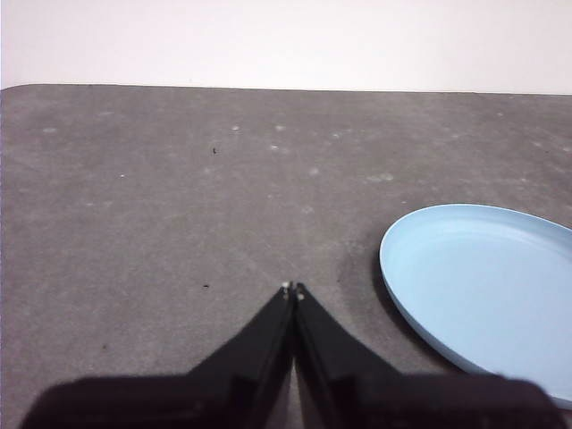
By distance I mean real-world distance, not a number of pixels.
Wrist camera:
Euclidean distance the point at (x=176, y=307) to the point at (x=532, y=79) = 0.851 meters
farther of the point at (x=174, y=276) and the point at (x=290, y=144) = The point at (x=290, y=144)
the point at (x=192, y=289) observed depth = 0.293 meters
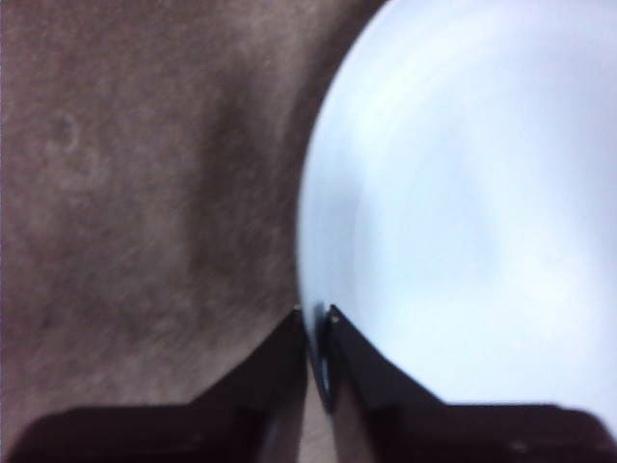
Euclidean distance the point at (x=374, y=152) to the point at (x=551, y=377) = 0.097 meters
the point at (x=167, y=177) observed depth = 0.131 meters
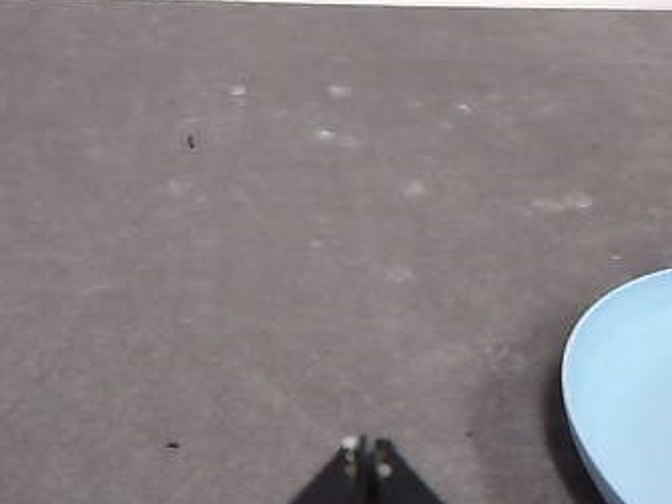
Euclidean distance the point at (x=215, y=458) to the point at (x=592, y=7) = 0.630 meters
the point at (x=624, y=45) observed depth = 0.708 meters
